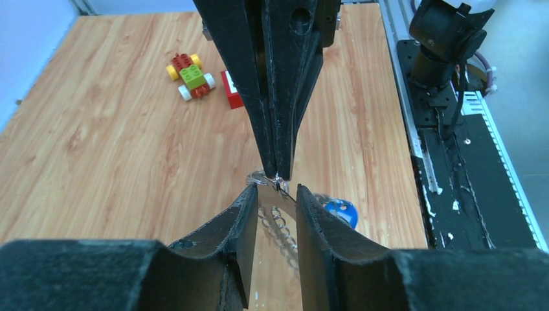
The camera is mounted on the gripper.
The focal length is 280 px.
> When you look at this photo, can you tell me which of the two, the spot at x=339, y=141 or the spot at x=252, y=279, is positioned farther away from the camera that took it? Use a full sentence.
Looking at the spot at x=339, y=141 and the spot at x=252, y=279, the one further back is the spot at x=339, y=141.
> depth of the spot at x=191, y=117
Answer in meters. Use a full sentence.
Looking through the camera, the spot at x=191, y=117 is about 0.485 m away.
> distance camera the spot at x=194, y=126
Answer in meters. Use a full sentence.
The distance between the lens and the spot at x=194, y=126 is 0.475 m.
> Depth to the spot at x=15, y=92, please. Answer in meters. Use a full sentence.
The distance between the lens and the spot at x=15, y=92 is 0.554 m.
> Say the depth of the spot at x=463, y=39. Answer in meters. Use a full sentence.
Seen from the camera, the spot at x=463, y=39 lies at a depth of 0.361 m.
